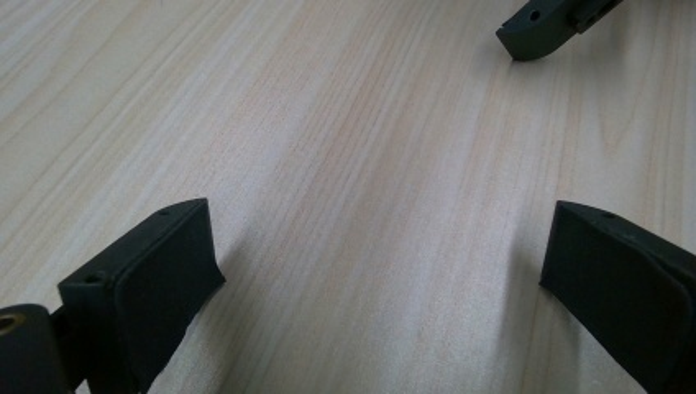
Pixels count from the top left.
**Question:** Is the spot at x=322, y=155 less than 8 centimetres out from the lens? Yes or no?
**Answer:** no

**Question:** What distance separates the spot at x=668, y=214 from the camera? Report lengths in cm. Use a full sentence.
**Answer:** From the viewpoint of this photo, the spot at x=668, y=214 is 10.7 centimetres away.

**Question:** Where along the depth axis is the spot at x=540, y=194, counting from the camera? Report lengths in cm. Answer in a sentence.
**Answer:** The camera's distance to the spot at x=540, y=194 comes out to 11.0 centimetres.

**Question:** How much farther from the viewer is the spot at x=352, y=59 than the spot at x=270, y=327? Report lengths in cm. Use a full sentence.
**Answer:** Taking the spot at x=270, y=327 as the reference, the spot at x=352, y=59 is farther away by 4.4 centimetres.

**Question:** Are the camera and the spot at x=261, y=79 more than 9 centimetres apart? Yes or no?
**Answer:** yes

